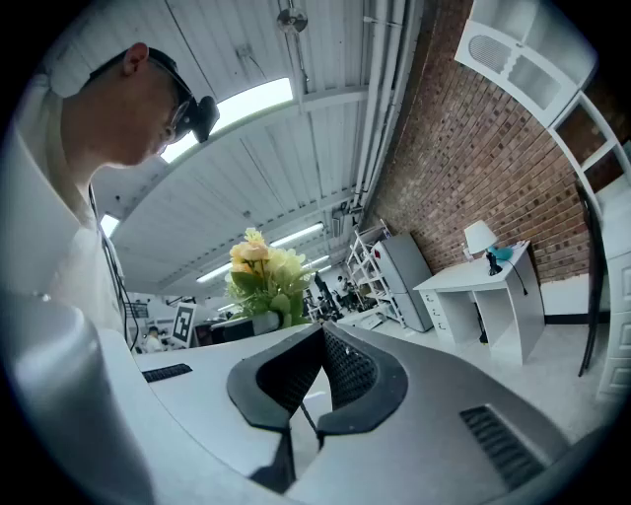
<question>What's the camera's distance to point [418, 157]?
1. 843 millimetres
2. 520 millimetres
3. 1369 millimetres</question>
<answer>3. 1369 millimetres</answer>
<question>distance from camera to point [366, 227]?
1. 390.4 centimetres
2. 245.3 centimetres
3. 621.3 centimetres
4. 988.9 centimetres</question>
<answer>1. 390.4 centimetres</answer>
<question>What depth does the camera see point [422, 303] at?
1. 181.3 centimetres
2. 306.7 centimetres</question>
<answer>1. 181.3 centimetres</answer>
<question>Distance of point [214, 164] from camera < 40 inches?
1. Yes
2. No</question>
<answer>2. No</answer>
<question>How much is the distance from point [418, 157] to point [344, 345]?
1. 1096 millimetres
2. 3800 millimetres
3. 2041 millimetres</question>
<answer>3. 2041 millimetres</answer>
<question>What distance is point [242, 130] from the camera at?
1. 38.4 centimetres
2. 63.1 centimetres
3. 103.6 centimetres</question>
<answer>3. 103.6 centimetres</answer>
